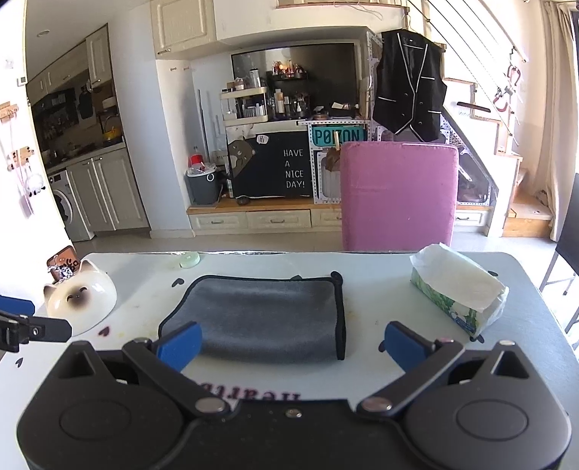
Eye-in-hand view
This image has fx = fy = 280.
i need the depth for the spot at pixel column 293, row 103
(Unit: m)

1.80

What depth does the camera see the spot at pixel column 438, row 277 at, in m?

0.42

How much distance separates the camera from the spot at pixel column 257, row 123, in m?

1.89

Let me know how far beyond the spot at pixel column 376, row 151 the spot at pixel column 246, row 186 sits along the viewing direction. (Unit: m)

0.59

